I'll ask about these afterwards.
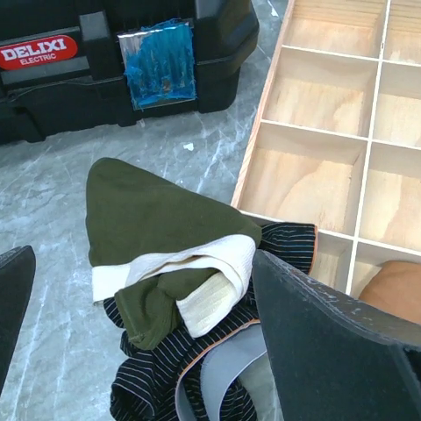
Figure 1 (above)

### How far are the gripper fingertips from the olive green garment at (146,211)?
roughly 232mm

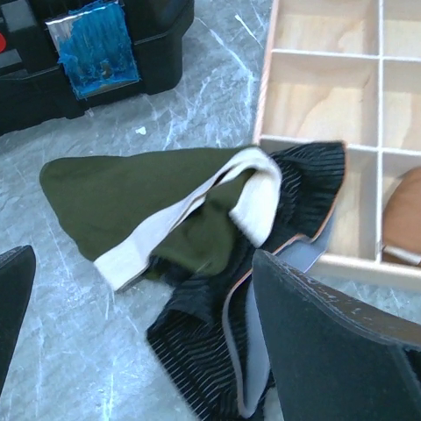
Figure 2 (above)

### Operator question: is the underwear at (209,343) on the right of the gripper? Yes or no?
yes

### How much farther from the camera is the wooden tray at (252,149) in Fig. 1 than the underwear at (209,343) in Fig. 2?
106mm

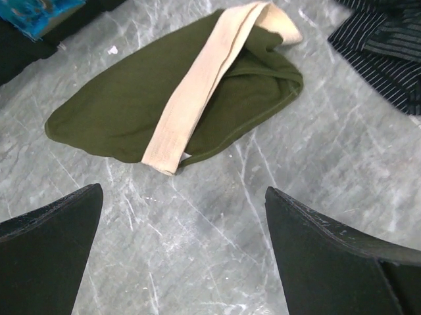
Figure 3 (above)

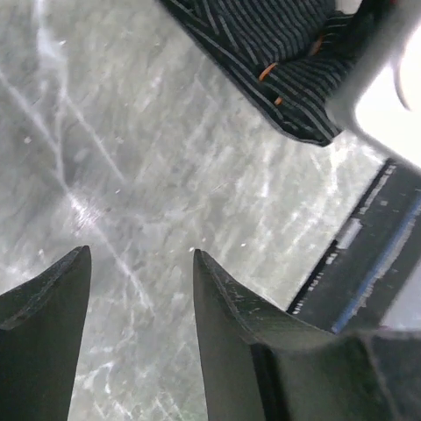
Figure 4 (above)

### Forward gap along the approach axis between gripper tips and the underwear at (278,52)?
roughly 137mm

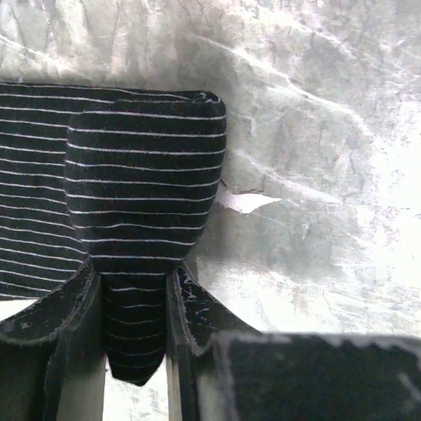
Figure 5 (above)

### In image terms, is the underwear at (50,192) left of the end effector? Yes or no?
yes

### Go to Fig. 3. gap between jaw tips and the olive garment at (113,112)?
roughly 179mm

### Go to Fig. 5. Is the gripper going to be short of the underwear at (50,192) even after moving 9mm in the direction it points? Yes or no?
yes

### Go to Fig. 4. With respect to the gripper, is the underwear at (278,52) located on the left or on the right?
right

